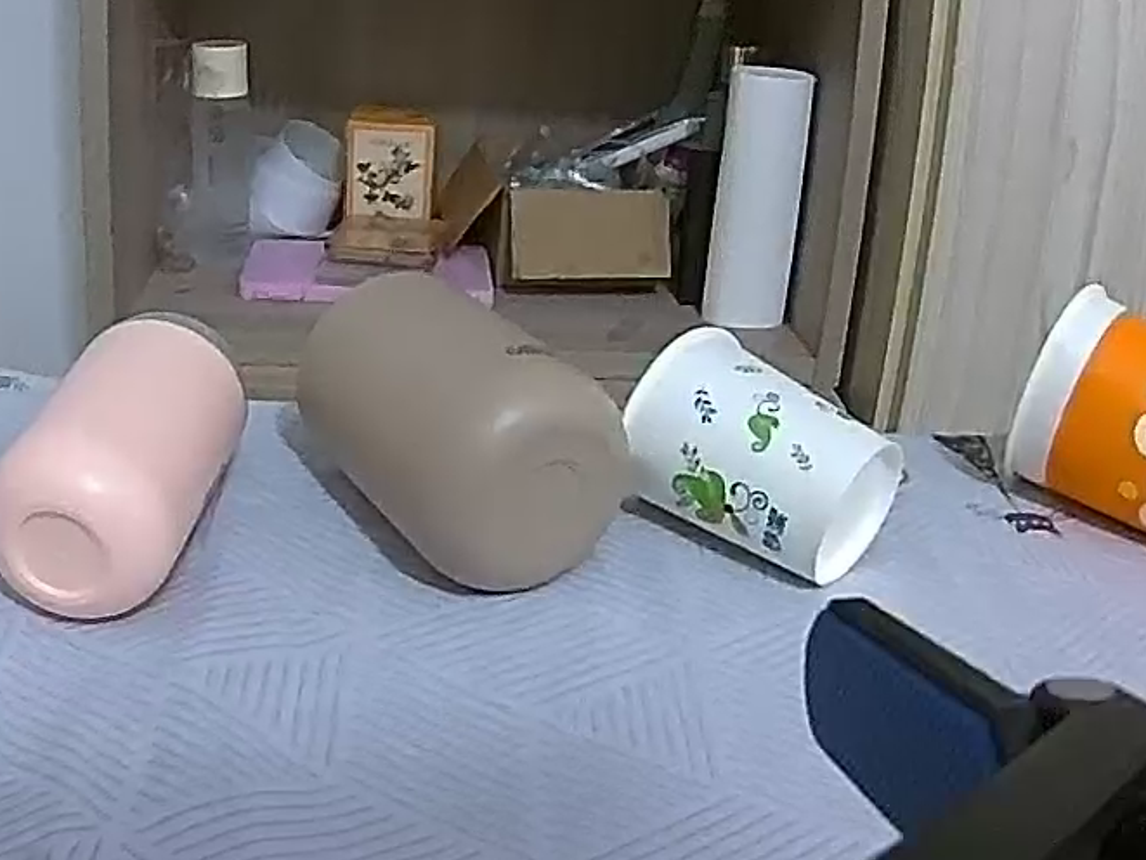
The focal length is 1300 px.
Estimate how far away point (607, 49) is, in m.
1.054
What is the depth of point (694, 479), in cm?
42.3
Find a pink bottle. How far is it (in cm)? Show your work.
Pixel: (97, 500)
Edges: (37, 418), (197, 514)
Span in the image = sqrt((197 - 37)**2 + (514 - 418)**2) = 187 px
True span ~ 5.7 cm
Depth = focal length * true span / span in the image = 1300 * 5.7 / 187 = 39.6 cm
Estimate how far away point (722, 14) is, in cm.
100.9
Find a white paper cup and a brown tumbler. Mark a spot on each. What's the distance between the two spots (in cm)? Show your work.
White paper cup: pixel (742, 446), depth ~ 41.4 cm
Brown tumbler: pixel (482, 446), depth ~ 37.9 cm
Gap in the image plane ~ 8.9 cm
Depth gap = 41.4 - 37.9 = 3.5 cm
Total distance = sqrt(gap in the image plane**2 + depth gap**2) = sqrt(8.9**2 + 3.5**2) = 9.6 cm
